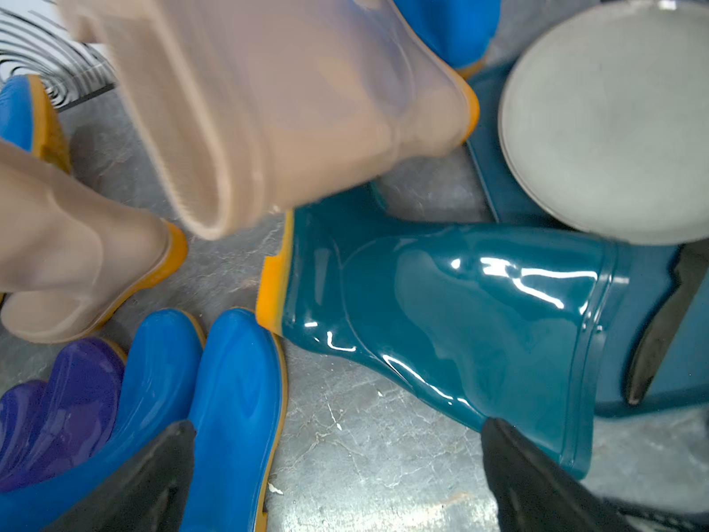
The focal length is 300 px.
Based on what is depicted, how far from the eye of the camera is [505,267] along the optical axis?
9.40 inches

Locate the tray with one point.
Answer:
(704,345)

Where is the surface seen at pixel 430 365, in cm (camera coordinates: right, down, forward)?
(5.9, 7.3, 23.8)

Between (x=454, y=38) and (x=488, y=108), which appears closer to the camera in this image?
(x=454, y=38)

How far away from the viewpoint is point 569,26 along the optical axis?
0.283 m

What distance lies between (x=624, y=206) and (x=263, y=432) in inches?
14.07

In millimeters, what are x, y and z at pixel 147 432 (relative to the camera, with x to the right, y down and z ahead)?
(-180, 135, 248)

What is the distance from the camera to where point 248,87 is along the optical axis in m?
0.094

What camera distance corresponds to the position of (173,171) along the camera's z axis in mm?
107

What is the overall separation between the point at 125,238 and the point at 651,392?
18.43 inches

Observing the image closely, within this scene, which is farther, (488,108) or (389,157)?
(488,108)

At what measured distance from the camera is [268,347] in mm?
279

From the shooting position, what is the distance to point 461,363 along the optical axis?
0.237 m

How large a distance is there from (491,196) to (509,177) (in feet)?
0.074

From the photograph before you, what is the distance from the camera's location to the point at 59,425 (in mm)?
280

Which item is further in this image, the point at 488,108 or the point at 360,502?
the point at 488,108

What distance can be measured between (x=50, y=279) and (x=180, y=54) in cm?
29.9

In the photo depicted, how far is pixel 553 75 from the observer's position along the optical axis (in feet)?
0.938
